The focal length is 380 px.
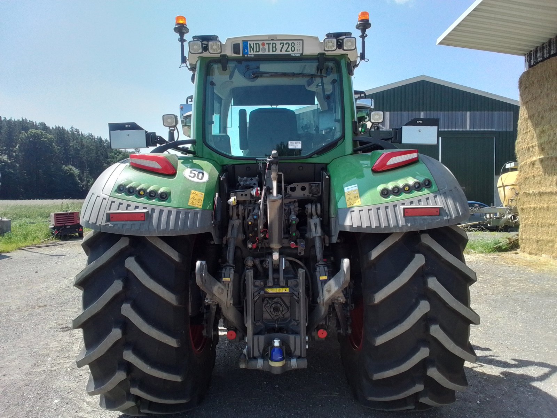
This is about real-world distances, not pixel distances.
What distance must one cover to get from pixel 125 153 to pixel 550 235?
31.1 ft

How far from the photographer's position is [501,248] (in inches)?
348

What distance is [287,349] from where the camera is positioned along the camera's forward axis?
2322 millimetres

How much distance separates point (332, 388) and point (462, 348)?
105 cm

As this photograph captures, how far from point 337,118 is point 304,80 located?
1.37ft

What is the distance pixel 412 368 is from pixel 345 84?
2050 millimetres

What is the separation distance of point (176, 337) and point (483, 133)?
68.2 feet

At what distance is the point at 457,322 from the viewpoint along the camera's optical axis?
215 centimetres

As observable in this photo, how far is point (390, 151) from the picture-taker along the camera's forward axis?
7.64 feet

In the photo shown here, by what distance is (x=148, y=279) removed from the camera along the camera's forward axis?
6.74 ft

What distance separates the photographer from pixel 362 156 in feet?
8.86

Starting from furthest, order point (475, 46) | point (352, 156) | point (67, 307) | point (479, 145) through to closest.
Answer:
point (479, 145) > point (475, 46) > point (67, 307) > point (352, 156)

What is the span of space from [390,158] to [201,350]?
177 centimetres

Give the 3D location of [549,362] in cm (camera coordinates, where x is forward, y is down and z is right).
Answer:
(330, 132, 234)

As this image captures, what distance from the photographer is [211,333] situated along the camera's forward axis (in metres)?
2.50

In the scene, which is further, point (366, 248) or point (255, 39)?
point (255, 39)

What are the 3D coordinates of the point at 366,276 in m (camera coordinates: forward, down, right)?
(2.19, 0.39, 0.50)

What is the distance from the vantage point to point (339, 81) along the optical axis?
302 centimetres

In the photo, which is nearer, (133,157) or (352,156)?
(133,157)

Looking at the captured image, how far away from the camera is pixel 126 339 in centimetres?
210

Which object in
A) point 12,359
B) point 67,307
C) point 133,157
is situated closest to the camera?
point 133,157

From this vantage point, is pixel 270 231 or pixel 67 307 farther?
pixel 67 307

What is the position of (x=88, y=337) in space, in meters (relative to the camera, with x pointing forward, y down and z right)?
(2.13, 0.72, -1.06)
